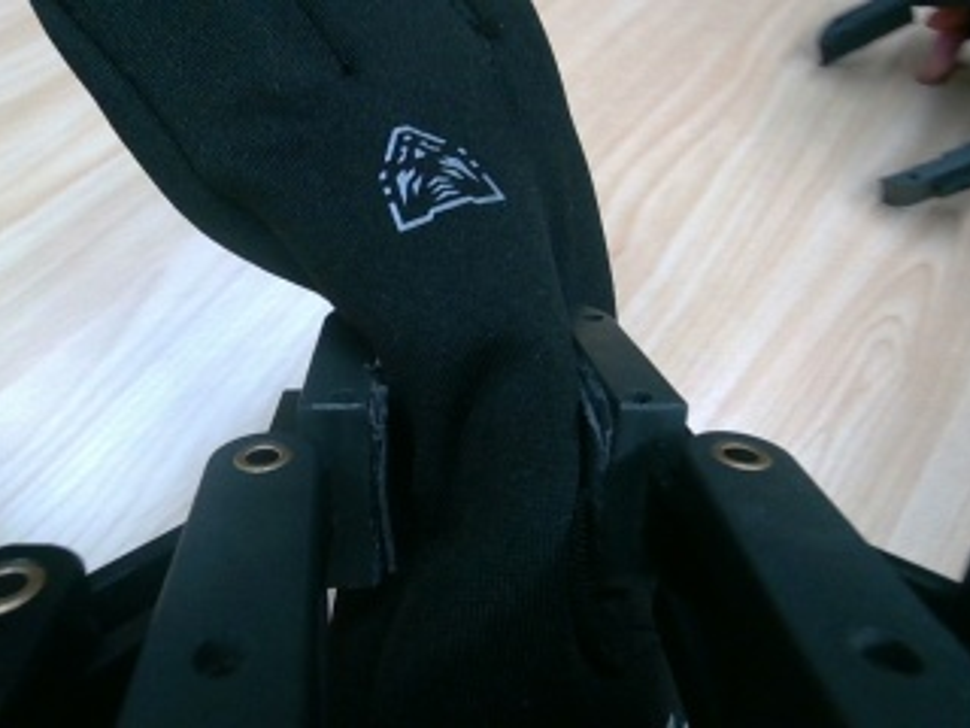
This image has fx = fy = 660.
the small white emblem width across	0.6in.
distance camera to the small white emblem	3.7in.
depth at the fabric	3.6in.
